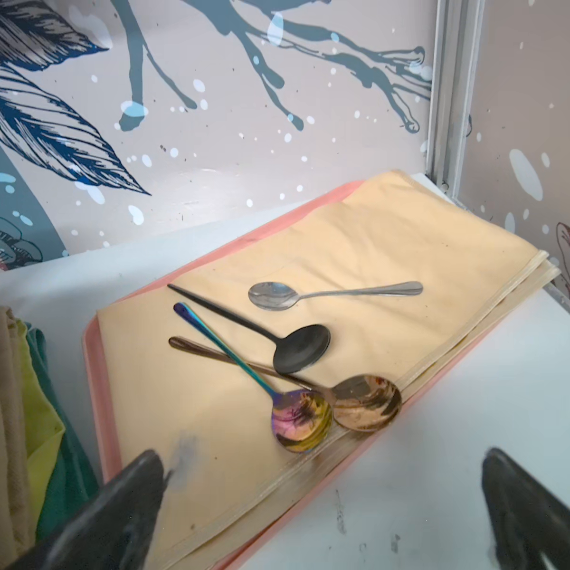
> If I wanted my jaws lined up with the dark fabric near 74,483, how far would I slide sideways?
Left 15.4 centimeters
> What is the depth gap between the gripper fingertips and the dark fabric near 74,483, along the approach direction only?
6.2 centimeters
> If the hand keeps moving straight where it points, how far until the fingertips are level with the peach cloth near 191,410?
11.1 centimeters
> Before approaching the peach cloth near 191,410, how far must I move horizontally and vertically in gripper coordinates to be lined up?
Left 9.7 centimeters, down 10.1 centimeters
